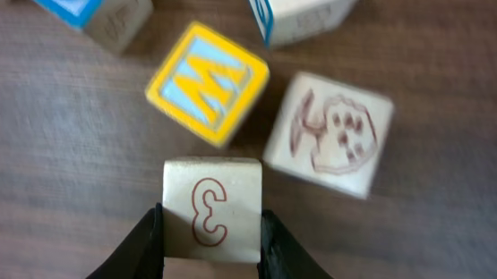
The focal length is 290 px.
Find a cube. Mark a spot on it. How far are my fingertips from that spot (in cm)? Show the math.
Where the fingertips would meet: pixel (212, 223), depth ~ 9.5 cm
Cube: pixel (326, 144), depth ~ 8.7 cm
Ahead = object depth - fingertip depth = 8.7 - 9.5 = -0.8 cm
Right of the fingertips ~ 3.4 cm
Down from the fingertips ~ -2.7 cm
Straight-line distance = sqrt(ahead**2 + right**2 + down**2) = sqrt((-0.8)**2 + 3.4**2 + (-2.7)**2) = 4.4 cm
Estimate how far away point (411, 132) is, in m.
0.113
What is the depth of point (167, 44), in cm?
12.8
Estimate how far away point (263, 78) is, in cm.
9.1
